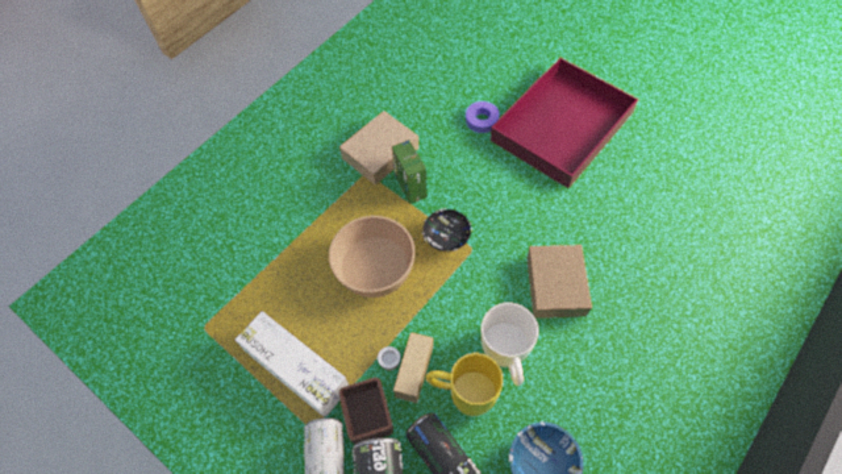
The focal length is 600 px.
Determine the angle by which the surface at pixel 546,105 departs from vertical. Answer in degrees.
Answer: about 90°
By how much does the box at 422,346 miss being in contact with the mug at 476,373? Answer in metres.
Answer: about 0.007 metres
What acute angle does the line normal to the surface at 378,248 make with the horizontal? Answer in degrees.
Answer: about 90°
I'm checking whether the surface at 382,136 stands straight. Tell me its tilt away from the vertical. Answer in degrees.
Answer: about 90°
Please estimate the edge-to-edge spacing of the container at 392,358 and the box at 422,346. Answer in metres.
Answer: about 0.008 metres
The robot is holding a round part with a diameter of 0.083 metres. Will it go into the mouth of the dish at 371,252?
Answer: yes
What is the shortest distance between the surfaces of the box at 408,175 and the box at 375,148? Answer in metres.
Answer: about 0.012 metres
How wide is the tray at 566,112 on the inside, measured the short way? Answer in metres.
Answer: about 0.170 metres
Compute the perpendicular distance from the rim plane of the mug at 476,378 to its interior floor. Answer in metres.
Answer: about 0.078 metres
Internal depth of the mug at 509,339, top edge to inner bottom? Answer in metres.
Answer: about 0.067 metres
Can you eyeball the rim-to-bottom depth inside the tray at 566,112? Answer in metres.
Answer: about 0.037 metres
